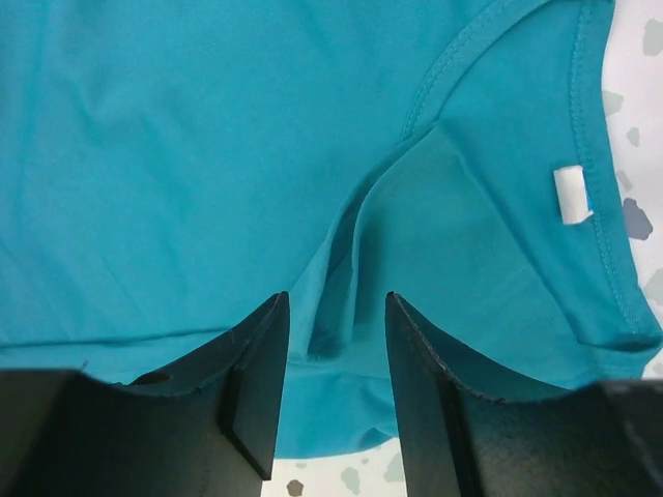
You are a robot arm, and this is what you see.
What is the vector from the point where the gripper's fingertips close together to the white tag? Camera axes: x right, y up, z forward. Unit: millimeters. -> [108, 53, 37]
